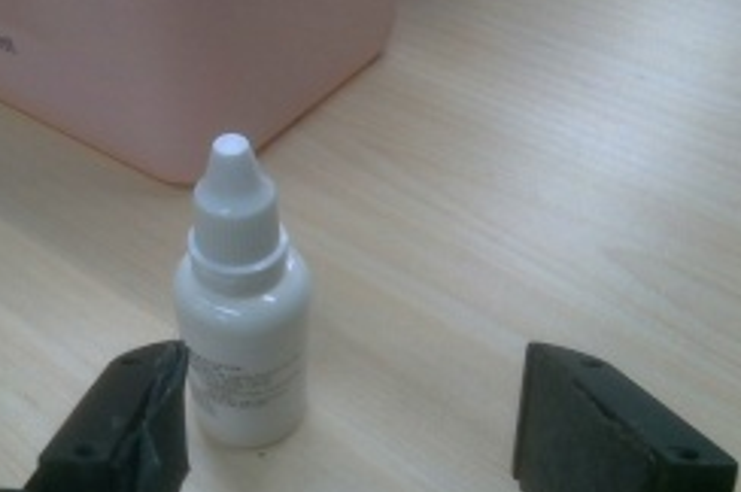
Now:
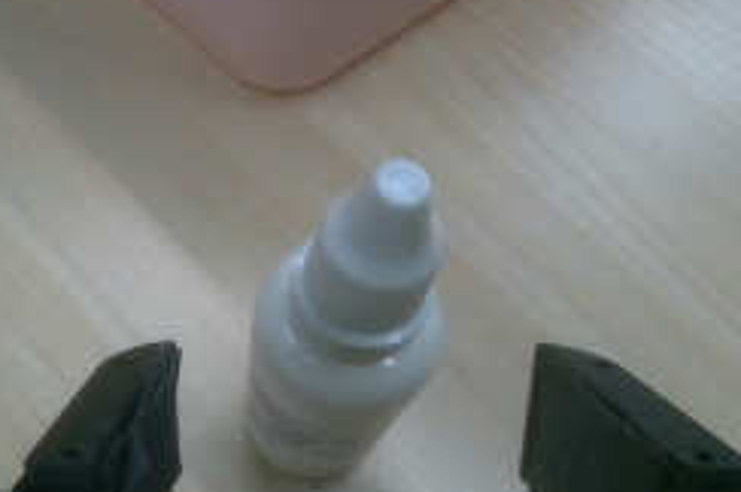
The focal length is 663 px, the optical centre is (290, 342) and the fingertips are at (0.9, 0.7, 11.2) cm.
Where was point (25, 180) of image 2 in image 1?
[3, 282]
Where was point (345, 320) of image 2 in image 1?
[229, 257]
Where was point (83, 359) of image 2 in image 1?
[61, 397]
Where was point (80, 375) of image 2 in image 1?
[64, 406]
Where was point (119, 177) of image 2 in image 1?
[74, 266]
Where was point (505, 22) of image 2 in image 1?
[358, 116]
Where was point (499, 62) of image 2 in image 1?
[360, 142]
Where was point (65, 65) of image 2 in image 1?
[23, 198]
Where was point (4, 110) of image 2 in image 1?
out of view
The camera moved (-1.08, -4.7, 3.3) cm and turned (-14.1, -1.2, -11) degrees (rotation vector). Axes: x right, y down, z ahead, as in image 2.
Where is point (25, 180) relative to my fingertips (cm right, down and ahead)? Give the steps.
Same point in image 1: (3, 282)
Lens distortion: small
With the camera's turn undone = (3, 282) rotated by (14.1, 1.2, 11) degrees = (35, 55)
Disparity in y = 55 − 180 = -125 px
Pixels from centre = 55 − 342 = -287 px
Depth = (focal length × move down − pixels from centre × move ahead) / disparity = (663 × (-4.7) − (-287) × 3.3) / (-125) = (-3116.1 − (-947.1)) / (-125) = -2169 / (-125) = 17.4 cm
Right of the camera = (x − centre x) × depth / focal length = (25 − 290) × 17.4 / 663 = -7.0 cm
Down from the camera = (y − centre y) × depth / focal length = (180 − 342) × 17.4 / 663 = -4.3 cm
Offset = (right, down, depth) − fingertips = (-7.0, -4.3, 17.4) − (0.9, 0.7, 11.2) = (-7.9, -5.0, 6.2) cm
Is that point where the fingertips would close? no
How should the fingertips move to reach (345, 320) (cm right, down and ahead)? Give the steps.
Same point in image 1: (229, 257)
Lens distortion: small
With the camera's turn undone = (229, 257) rotated by (14.1, 1.2, 11) degrees = (274, 74)
Disparity in y = 74 − 320 = -246 px
Pixels from centre = 74 − 342 = -268 px
Depth = (focal length × move down − pixels from centre × move ahead) / disparity = (663 × (-4.7) − (-268) × 3.3) / (-246) = (-3116.1 − (-884.4)) / (-246) = -2231.7 / (-246) = 9.1 cm
Right of the camera = (x − centre x) × depth / focal length = (345 − 290) × 9.1 / 663 = 0.8 cm
Down from the camera = (y − centre y) × depth / focal length = (320 − 342) × 9.1 / 663 = -0.3 cm
Offset = (right, down, depth) − fingertips = (0.8, -0.3, 9.1) − (0.9, 0.7, 11.2) = (-0.1, -1.0, -2.1) cm
Is that point where the fingertips would close? maybe
